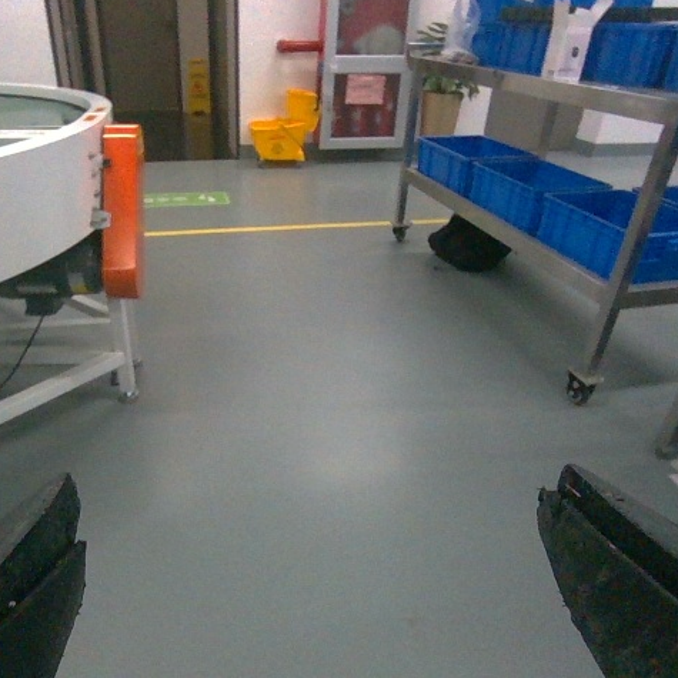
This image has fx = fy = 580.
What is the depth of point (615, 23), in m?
1.870
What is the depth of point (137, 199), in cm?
144.1
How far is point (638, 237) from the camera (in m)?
1.538
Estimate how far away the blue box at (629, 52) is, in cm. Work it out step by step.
Real size ≈ 25.8 cm
Opposite edges: (590, 48), (667, 57)
Apparent size = √((667 - 590)² + (57 - 48)²) = 78 px
Distance = focal length · real size / apparent size = 580 · 25.8 / 78 = 191.8 cm
